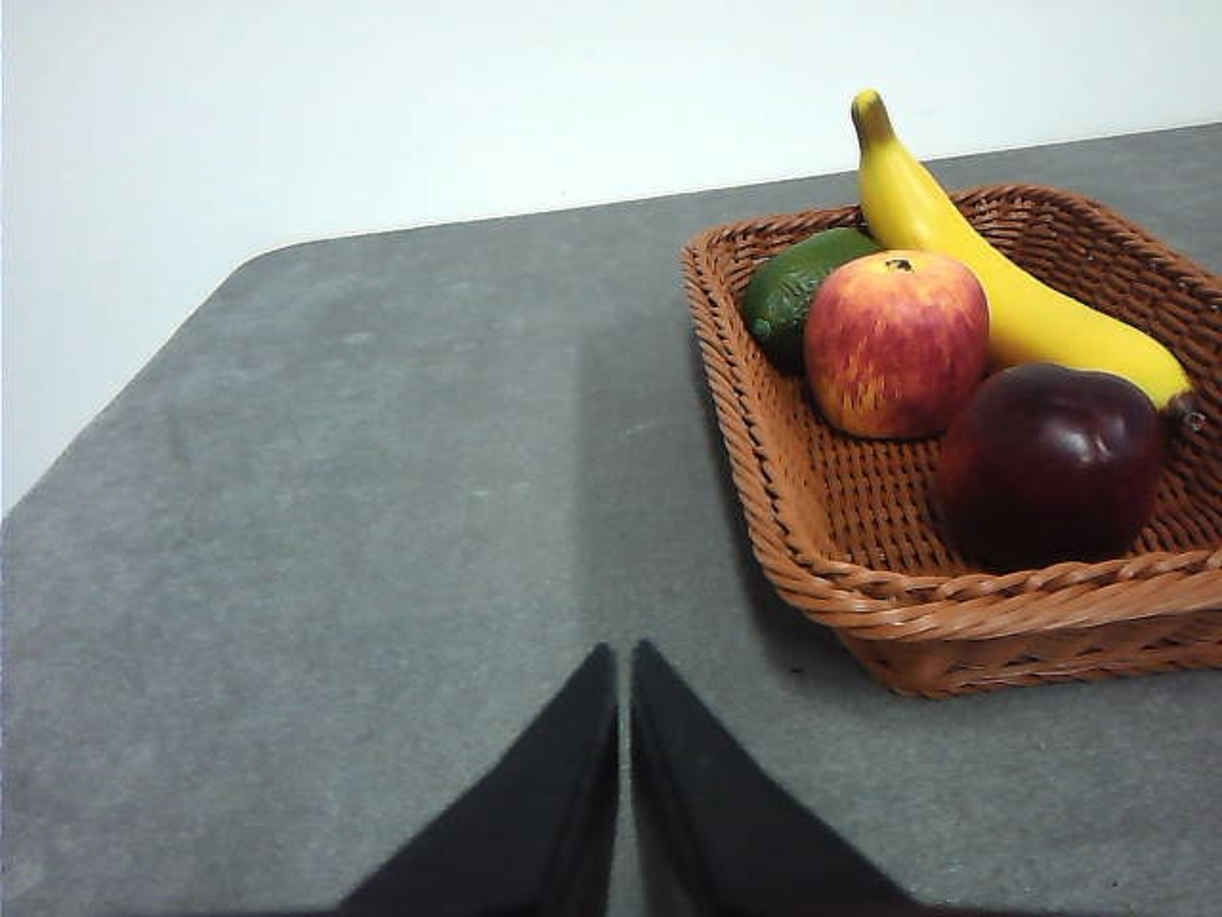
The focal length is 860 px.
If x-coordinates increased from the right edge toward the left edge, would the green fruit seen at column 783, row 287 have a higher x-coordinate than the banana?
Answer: yes
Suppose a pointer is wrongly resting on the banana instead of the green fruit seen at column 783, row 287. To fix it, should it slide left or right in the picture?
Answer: left
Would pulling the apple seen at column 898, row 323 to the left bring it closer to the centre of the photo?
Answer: yes
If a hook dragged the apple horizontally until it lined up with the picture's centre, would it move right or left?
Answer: left
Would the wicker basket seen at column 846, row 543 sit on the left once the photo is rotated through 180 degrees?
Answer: yes
